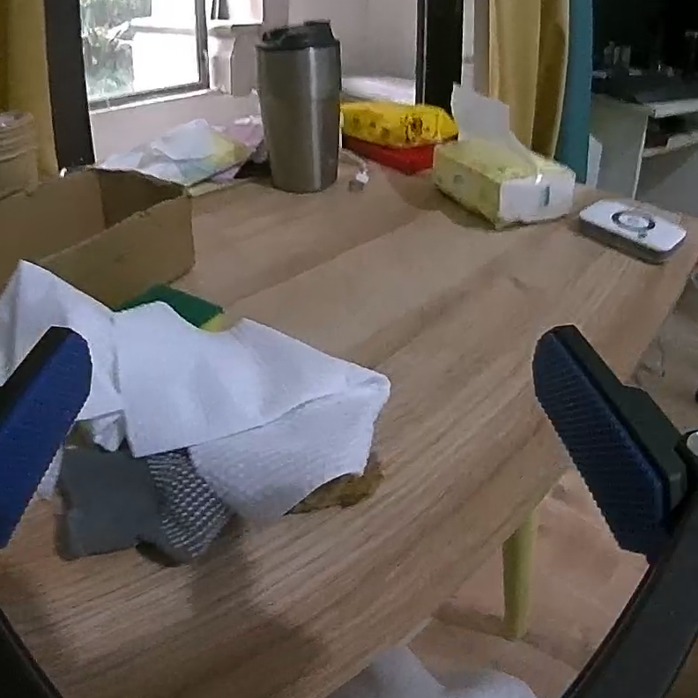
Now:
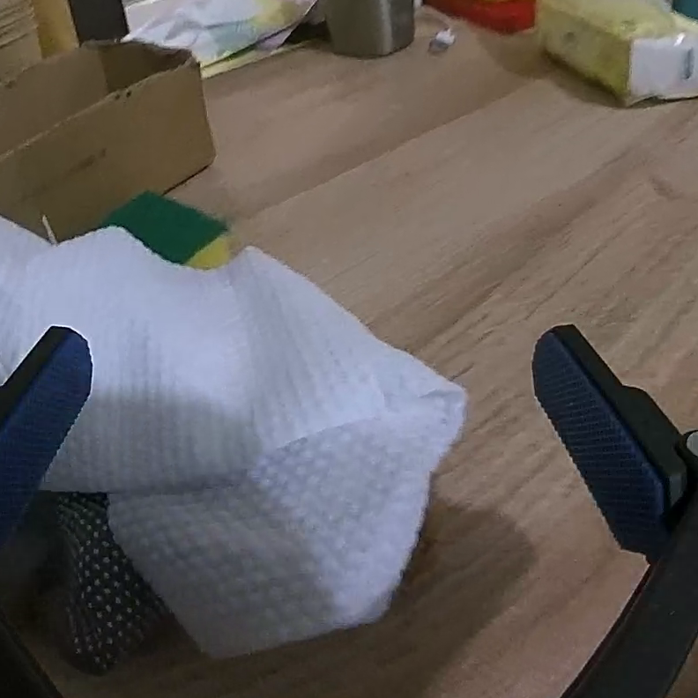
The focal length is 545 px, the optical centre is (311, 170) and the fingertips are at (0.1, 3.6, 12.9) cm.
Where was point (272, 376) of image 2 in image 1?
[278, 378]
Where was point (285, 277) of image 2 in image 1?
[274, 332]
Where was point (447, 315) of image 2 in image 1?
[371, 361]
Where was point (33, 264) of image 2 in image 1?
[117, 323]
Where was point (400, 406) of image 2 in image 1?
[355, 385]
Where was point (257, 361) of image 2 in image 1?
[266, 372]
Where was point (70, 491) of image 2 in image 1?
[160, 451]
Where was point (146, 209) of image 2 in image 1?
[163, 294]
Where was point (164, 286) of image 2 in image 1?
[204, 335]
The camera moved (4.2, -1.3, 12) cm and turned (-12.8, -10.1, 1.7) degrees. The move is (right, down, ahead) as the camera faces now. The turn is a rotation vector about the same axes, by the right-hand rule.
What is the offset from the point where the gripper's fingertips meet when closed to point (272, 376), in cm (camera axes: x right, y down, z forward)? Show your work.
Same point in image 1: (278, 378)
Lens distortion: small
Without the rotation = (278, 378) rotated by (12.8, 10.1, -1.7) degrees = (378, 247)
Shift in y = 247 − 376 = -129 px
Pixels from centre = 247 − 170 = 77 px
Depth = (focal length × move down − pixels from centre × move ahead) ÷ shift = (545 × (-1.3) − 77 × 12) ÷ (-129) = (-708.5 − 924) ÷ (-129) = -1632.5 ÷ (-129) = 12.7 cm
Right of the camera ≈ -1.0 cm
Down from the camera ≈ 5.0 cm
From the fingertips = (right, down, depth) − fingertips = (-1.0, 5.0, 12.7) − (0.1, 3.6, 12.9) = (-1.1, 1.4, -0.2) cm
Between the fingers? maybe
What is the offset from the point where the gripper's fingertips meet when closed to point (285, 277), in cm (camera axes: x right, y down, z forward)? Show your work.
Same point in image 1: (274, 332)
Lens distortion: small
Without the rotation = (274, 332) rotated by (12.8, 10.1, -1.7) degrees = (373, 205)
Shift in x = 373 − 285 = 88 px
Pixels from centre = 373 − 311 = 62 px
Depth = (focal length × move right − pixels from centre × move ahead) ÷ shift = (545 × 4.2 − 62 × 12) ÷ 88 = (2289 − 744) ÷ 88 = 1545 ÷ 88 = 17.6 cm
Right of the camera = (x − centre x) × depth ÷ focal length = (285 − 311) × 17.6 ÷ 545 = -0.8 cm
Down from the camera = (y − centre y) × depth ÷ focal length = (277 − 170) × 17.6 ÷ 545 = 3.5 cm
From the fingertips = (right, down, depth) − fingertips = (-0.8, 3.5, 17.6) − (0.1, 3.6, 12.9) = (-0.9, -0.1, 4.7) cm
Between the fingers? no
